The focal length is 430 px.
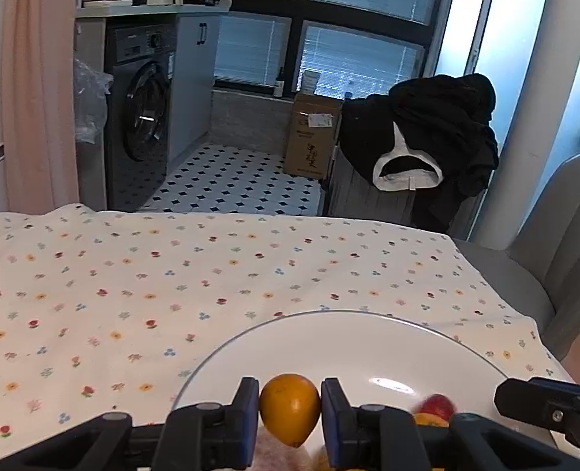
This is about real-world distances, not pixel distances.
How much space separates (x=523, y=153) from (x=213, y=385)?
1.130 meters

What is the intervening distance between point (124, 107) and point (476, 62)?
1421mm

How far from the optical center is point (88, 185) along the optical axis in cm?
141.9

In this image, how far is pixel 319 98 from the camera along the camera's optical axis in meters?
2.406

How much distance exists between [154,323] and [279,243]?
0.151 metres

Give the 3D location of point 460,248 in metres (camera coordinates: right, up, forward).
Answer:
(0.468, -0.028, 1.116)

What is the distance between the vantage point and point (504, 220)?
112.6cm

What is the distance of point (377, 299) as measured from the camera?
1.119 feet

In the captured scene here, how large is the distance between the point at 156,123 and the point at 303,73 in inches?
42.76

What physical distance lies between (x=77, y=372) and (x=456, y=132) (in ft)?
3.308

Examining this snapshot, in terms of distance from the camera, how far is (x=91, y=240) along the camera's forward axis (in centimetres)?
33.9

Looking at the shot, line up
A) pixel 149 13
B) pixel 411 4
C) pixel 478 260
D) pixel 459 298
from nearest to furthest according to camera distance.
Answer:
pixel 459 298 < pixel 478 260 < pixel 149 13 < pixel 411 4

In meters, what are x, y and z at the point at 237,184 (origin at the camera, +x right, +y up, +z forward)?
(-0.273, 0.266, 2.231)

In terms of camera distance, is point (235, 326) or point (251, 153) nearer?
point (235, 326)

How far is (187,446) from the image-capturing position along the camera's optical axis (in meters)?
0.077

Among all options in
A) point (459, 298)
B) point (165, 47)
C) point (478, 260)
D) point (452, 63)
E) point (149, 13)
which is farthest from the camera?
point (452, 63)

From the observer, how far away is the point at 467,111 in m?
1.058

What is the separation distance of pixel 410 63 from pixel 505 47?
47.05 inches

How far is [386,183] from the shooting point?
108.4cm

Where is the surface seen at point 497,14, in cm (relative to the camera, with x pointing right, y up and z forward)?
(80.6, 89.8, 139.6)

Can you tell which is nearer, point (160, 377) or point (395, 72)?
point (160, 377)

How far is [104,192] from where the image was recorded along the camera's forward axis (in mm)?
1537

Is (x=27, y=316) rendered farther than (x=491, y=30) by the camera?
No
